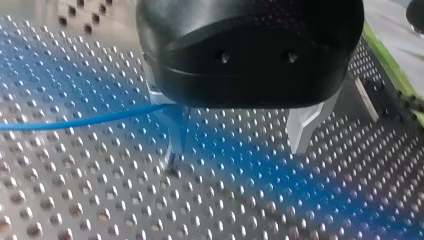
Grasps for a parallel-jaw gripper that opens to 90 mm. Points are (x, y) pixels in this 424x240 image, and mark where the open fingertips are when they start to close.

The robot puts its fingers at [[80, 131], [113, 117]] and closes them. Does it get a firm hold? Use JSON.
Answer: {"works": false, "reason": "finger_hits_object"}

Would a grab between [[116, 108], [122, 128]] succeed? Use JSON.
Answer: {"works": true}

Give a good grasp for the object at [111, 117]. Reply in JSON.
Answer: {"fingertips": [[97, 112], [102, 136]]}

